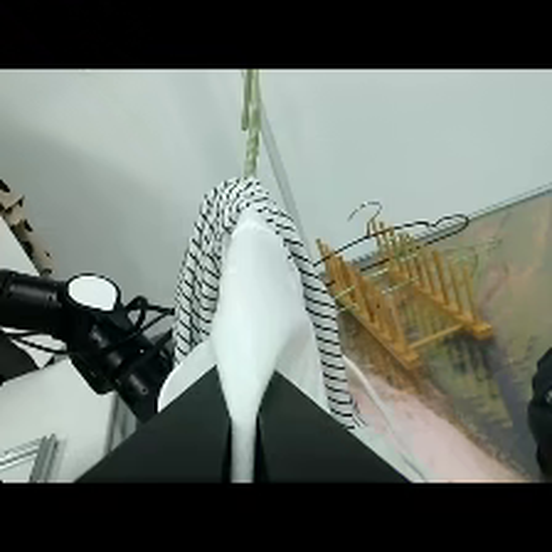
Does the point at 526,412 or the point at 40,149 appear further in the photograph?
the point at 40,149

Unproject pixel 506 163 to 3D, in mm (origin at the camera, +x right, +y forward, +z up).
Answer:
(546, 1161, 292)

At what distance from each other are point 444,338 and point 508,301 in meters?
0.12

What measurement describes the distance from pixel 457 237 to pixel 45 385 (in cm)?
87.1

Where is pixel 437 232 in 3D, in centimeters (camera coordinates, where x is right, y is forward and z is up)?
(41.2, 117.8, 15.3)

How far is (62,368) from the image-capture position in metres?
1.18

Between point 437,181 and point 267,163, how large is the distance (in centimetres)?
35.3

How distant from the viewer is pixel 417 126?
1.11 m

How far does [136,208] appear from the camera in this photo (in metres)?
1.15

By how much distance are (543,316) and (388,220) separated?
0.45m

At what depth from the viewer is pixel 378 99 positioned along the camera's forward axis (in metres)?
1.07

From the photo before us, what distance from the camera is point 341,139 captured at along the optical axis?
1101 mm

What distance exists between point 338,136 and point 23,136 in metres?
0.60

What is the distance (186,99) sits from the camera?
107.5 cm

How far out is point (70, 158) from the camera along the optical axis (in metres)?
1.10

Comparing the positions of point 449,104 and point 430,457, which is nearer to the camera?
point 430,457

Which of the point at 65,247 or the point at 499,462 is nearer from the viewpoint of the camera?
the point at 499,462

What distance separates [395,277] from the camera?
103.9cm

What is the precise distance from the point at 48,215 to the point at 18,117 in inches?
7.55

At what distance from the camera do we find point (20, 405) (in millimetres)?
1079

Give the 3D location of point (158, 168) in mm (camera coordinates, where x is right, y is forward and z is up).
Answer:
(-160, 1122, 273)
